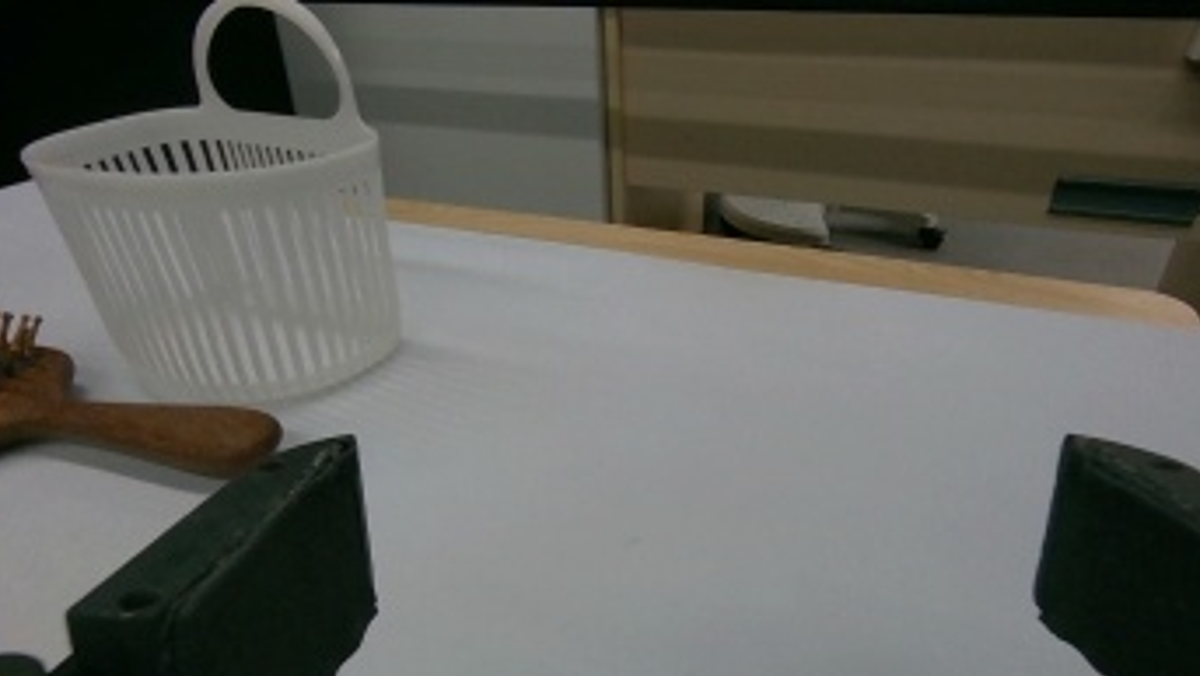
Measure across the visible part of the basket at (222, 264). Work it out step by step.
Real size ≈ 12.9 cm
Opposite edges: (87, 288), (375, 144)
Apparent size = √((375 − 87)² + (288 − 144)²) = 322 px
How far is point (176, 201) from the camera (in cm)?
25.6
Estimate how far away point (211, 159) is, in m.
0.350
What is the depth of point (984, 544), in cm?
23.4
